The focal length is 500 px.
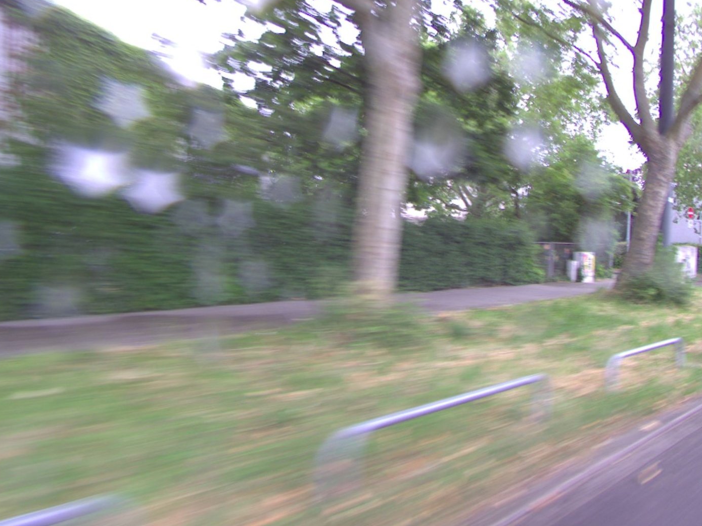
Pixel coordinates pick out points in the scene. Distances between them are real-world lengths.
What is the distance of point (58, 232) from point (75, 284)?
80 centimetres

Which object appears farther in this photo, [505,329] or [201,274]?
[201,274]

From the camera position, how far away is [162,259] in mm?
8587

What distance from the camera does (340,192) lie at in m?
11.1

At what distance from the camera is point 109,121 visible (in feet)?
35.1

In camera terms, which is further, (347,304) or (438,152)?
(438,152)

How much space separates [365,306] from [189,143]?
5.02 meters

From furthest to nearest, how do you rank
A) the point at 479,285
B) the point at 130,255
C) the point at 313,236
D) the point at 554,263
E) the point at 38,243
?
the point at 554,263 > the point at 479,285 > the point at 313,236 > the point at 130,255 > the point at 38,243

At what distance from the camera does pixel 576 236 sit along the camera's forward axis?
56.8 feet

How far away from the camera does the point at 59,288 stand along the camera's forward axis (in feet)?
25.1

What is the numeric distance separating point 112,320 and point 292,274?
138 inches

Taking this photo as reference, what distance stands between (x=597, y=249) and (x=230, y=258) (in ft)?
51.2

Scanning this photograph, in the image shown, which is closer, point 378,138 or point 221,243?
point 378,138

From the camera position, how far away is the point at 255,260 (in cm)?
957

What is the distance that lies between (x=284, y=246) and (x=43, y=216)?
13.2 ft

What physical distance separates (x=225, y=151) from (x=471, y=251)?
745cm

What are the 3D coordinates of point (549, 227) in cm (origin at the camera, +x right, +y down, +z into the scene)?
(711, -120, 1759)

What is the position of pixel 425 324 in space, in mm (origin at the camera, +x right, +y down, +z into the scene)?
(1066, 845, 7102)

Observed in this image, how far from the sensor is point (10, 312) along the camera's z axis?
7326 mm

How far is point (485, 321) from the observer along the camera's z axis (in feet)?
27.2

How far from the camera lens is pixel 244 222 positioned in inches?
364

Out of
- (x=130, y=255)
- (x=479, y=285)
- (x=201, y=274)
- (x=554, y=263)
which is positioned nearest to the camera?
(x=130, y=255)

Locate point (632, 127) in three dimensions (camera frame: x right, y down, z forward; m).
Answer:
(7.27, -3.35, 12.54)
